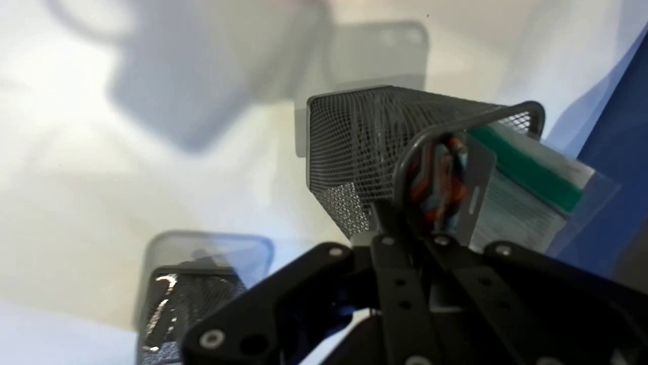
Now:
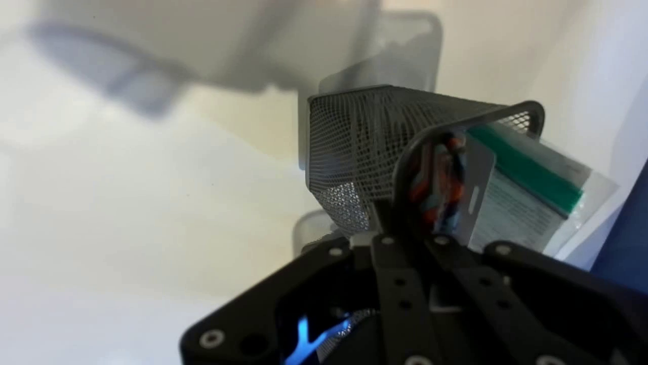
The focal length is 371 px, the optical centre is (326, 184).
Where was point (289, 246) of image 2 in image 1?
[144, 264]
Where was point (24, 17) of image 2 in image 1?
out of view
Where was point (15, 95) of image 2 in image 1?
out of view
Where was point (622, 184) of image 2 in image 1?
hidden
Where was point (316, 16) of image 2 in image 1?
[228, 35]
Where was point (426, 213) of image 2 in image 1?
on the gripper
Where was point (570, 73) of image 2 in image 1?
hidden
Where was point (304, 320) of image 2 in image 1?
on the gripper
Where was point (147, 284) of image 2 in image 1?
out of view
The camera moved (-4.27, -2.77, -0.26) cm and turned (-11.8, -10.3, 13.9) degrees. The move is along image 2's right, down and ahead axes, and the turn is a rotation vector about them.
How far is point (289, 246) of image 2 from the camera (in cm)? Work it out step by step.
Match in image 1: (144, 264)
Lens distortion: small
Without the rotation = (144, 264) rotated by (11.8, 10.3, -13.9) degrees = (238, 214)
Disparity in x = 238 - 289 = -51 px
Pixels from centre = 238 - 326 = -88 px
Depth = (focal length * move right - pixels from centre * move ahead) / disparity = (371 * (-4.27) - (-88) * (-0.26)) / (-51) = (-1584.17 - 22.88) / (-51) = -1607.05 / (-51) = 31.5 cm
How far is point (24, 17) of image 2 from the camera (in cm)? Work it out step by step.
Match in image 1: out of view, so can't triangulate
Estimated depth: about 17.6 cm
